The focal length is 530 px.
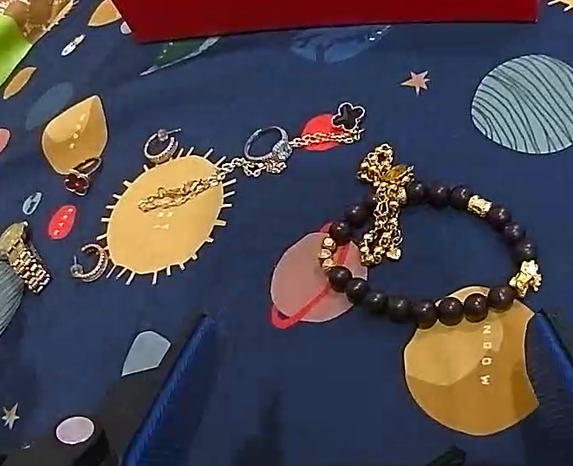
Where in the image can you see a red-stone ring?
[78, 174]

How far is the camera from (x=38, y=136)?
304 mm

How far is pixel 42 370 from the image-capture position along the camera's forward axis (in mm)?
210

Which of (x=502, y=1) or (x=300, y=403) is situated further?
(x=502, y=1)

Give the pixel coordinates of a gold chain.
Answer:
(182, 193)

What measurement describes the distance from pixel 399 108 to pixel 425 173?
3.5 centimetres

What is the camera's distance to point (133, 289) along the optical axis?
21.5cm

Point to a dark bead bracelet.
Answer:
(429,257)

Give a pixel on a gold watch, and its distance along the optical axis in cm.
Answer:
[24,254], 23.8 cm

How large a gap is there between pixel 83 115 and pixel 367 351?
204 mm

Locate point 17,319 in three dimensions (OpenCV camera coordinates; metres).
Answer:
(-0.129, 0.043, 0.232)

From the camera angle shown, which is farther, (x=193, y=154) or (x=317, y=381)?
(x=193, y=154)

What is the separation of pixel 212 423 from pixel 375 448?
0.06 m

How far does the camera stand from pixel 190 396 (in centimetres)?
10.0

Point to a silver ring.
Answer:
(271,147)

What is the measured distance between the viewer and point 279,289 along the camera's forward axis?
0.19 metres

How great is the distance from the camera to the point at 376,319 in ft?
0.55

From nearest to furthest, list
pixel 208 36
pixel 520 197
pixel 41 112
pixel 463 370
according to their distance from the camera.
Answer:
1. pixel 463 370
2. pixel 520 197
3. pixel 208 36
4. pixel 41 112

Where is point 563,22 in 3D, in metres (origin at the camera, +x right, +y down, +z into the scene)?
(0.120, -0.093, 0.201)

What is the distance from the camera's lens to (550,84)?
0.19m

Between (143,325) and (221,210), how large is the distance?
56mm

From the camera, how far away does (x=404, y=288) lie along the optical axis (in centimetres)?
17.1
